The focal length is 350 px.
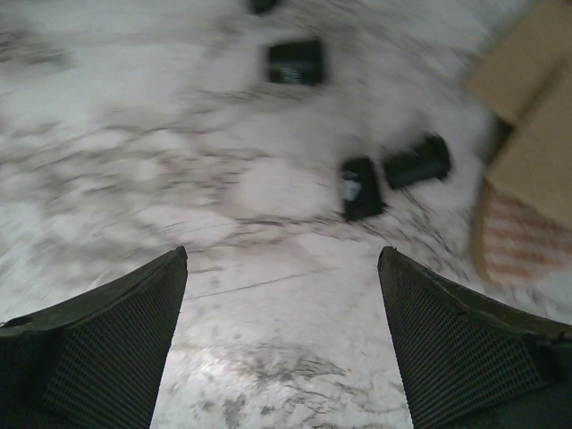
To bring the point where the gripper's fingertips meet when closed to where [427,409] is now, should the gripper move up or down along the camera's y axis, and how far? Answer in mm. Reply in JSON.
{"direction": "down", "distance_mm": 36}

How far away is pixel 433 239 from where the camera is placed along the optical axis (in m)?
0.28

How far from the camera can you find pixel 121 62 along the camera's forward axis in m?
0.25

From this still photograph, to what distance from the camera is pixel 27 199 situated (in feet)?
0.83

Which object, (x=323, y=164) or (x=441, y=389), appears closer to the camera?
(x=441, y=389)

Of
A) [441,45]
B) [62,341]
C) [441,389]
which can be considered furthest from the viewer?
[441,45]

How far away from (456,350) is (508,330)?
18 millimetres

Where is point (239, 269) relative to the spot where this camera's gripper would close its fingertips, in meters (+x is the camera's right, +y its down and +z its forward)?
(-0.031, 0.022, 0.119)

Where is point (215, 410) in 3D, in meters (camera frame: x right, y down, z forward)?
(-0.057, 0.154, 0.277)

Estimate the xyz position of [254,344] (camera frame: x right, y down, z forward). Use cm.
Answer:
(-2.7, 10.0, 27.4)

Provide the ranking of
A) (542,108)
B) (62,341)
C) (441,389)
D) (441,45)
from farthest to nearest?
1. (441,45)
2. (542,108)
3. (441,389)
4. (62,341)

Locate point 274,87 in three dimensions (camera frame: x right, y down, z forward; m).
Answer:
(-0.010, -0.095, 0.258)

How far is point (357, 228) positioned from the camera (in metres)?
0.27

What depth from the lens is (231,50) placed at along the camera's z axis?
25.3 centimetres

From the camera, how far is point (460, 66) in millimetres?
266

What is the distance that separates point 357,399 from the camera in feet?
0.93

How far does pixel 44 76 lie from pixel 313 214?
8.54 inches

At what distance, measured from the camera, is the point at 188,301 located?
0.878 feet

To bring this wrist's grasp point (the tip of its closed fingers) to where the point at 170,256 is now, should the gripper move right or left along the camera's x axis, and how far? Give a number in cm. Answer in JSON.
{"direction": "left", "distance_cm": 3.9}

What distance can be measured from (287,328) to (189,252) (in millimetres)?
96

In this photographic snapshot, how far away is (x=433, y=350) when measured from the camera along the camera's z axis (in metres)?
0.09

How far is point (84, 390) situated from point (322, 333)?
22.1cm

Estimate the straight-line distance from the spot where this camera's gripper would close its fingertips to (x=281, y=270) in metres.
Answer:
0.12

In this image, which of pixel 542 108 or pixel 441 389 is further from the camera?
pixel 542 108

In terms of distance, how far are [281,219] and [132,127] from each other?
128 millimetres

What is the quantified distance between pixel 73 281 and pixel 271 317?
5.94 inches

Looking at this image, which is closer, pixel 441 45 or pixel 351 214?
pixel 351 214
